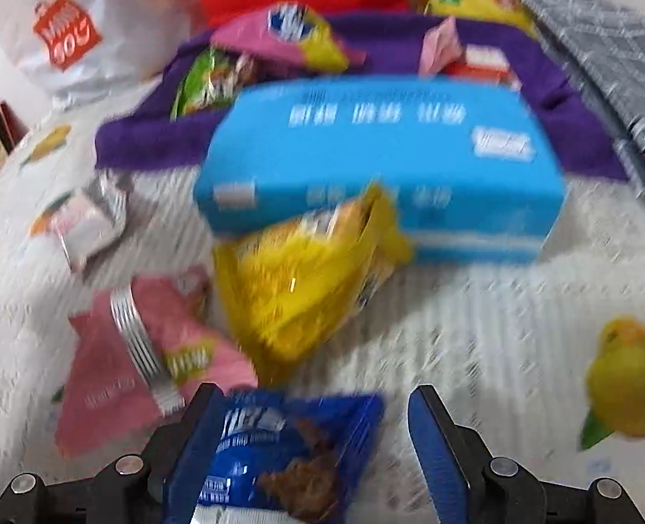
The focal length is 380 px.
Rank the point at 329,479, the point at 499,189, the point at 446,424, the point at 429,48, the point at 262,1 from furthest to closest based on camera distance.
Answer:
the point at 262,1 → the point at 429,48 → the point at 499,189 → the point at 329,479 → the point at 446,424

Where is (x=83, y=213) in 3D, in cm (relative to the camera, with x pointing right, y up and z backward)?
(-15.7, 3.5, -21.4)

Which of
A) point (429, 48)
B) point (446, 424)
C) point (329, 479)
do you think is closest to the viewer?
point (446, 424)

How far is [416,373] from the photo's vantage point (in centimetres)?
14.7

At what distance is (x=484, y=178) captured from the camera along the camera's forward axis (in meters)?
0.132

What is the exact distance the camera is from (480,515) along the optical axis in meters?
0.060

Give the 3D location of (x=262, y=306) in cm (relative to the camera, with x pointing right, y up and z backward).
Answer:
(-2.3, -1.7, -14.3)

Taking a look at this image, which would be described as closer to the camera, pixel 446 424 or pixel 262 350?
pixel 446 424

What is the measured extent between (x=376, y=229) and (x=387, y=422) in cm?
7.3

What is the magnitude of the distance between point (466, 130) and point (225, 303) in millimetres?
126

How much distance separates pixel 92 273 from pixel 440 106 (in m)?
0.217

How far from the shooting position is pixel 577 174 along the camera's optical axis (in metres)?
0.206

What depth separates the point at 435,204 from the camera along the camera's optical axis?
142 mm

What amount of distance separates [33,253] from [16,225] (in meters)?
0.069

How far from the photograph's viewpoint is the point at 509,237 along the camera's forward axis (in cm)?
15.2

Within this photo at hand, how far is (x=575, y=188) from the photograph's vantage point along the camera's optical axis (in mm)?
200

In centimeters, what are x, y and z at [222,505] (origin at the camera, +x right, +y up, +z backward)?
(-3.8, -9.0, -11.6)

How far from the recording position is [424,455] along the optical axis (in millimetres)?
94

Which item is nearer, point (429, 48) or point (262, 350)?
point (262, 350)

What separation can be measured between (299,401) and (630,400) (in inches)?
5.80

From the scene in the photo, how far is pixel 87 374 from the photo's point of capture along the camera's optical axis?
10.9 centimetres

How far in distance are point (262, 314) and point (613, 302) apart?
0.563ft

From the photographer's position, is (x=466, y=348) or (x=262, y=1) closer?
(x=466, y=348)
